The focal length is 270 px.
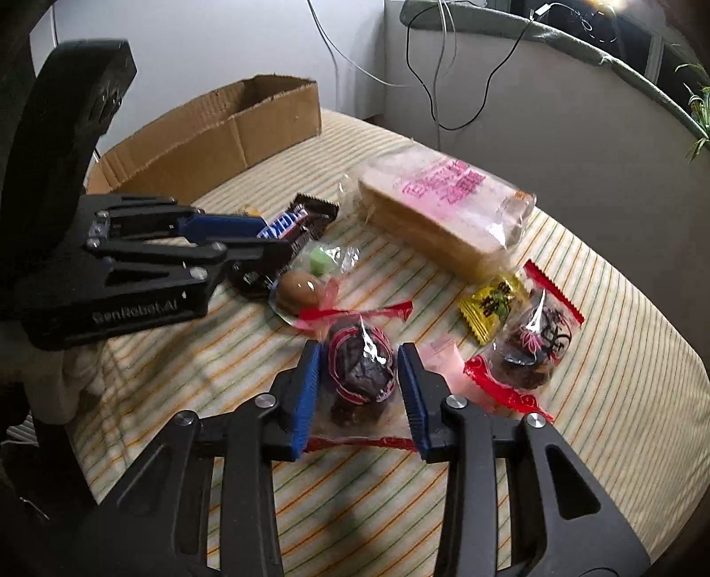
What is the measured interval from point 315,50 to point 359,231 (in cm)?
44.9

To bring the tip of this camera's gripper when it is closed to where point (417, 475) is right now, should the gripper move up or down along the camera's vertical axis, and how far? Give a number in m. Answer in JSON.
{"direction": "down", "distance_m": 0.053}

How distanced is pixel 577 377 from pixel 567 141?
46.1 centimetres

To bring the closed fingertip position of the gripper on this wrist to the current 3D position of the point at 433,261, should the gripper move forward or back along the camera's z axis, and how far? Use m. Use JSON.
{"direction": "forward", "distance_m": 0.035}

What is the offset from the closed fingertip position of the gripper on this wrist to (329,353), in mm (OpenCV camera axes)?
(-12, -7, -23)

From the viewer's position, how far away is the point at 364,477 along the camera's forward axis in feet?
0.332

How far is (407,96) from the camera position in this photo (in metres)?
0.527

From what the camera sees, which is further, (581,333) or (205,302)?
(581,333)

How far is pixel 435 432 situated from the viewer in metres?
0.069

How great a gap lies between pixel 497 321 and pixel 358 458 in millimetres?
101

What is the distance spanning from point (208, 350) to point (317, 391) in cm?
7.8

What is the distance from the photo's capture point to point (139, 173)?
0.499ft

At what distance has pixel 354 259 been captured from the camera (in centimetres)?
16.9

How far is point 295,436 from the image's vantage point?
67 mm

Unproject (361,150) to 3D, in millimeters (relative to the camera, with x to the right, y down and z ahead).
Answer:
(5, -127, 247)

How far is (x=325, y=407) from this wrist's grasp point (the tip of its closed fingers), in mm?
36

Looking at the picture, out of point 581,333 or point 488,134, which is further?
point 488,134

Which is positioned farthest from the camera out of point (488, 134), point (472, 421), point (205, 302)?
point (488, 134)

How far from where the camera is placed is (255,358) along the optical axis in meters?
0.135

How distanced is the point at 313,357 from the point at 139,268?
0.077 metres

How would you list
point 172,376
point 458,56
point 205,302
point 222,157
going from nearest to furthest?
1. point 205,302
2. point 172,376
3. point 222,157
4. point 458,56

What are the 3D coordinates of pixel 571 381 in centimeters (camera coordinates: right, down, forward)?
(12.6, 5.9, 11.6)

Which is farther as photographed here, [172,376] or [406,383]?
[172,376]

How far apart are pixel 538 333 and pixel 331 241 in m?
0.136

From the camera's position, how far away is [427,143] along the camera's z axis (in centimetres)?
58.3

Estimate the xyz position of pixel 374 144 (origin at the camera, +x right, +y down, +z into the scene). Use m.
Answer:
(0.019, -0.138, 0.254)

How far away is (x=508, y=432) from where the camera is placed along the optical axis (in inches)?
2.53
